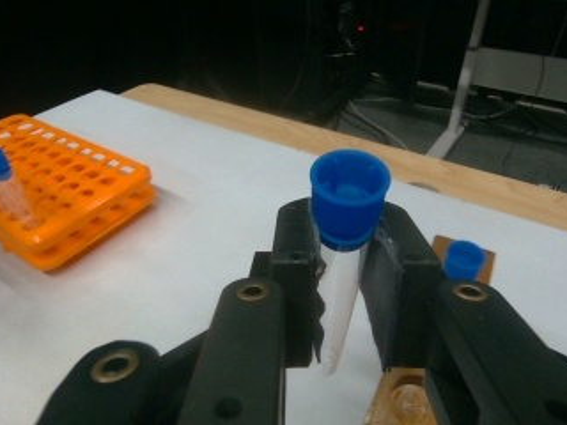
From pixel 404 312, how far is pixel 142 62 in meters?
1.597

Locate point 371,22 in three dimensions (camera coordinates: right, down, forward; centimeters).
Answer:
(44.0, -95.2, 189.8)

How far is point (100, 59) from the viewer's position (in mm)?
1304

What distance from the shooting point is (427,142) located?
65.22 inches

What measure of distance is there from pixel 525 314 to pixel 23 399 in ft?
1.156

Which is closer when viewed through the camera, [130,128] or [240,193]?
[240,193]

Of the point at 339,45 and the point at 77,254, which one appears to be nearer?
the point at 77,254

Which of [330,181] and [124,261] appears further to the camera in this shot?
[124,261]

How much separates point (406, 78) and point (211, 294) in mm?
1573

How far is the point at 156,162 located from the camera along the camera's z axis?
1.542 feet

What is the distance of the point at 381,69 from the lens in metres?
1.920

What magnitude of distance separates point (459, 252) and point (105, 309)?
265 millimetres

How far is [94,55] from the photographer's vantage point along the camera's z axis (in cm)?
128.4

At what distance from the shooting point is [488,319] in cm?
6.2

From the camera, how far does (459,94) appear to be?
1.523 m

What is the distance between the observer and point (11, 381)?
26.5 centimetres

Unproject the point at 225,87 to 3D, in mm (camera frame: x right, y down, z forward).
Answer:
(-245, -536, 1661)
